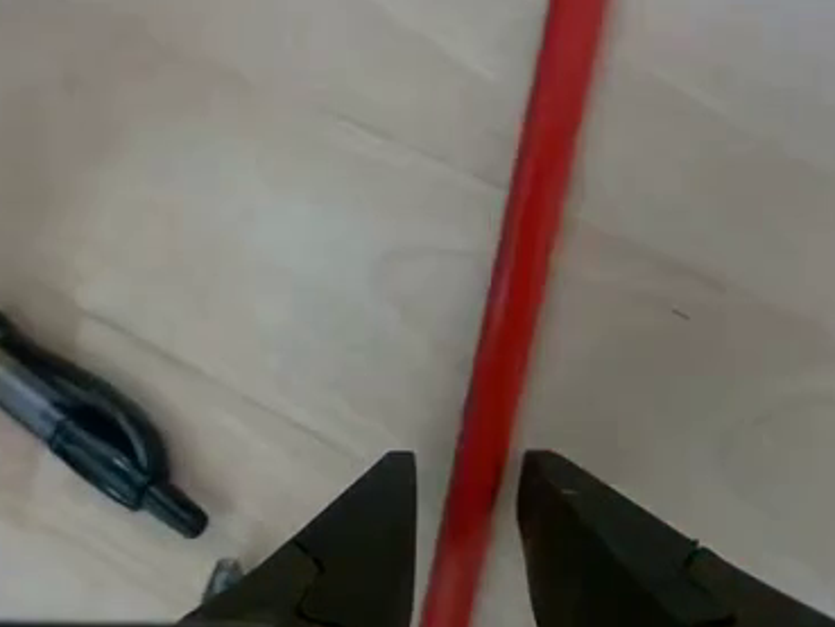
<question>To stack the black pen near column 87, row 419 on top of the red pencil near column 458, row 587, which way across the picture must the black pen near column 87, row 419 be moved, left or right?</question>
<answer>right</answer>
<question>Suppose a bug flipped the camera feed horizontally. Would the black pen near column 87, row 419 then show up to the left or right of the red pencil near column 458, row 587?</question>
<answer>right</answer>
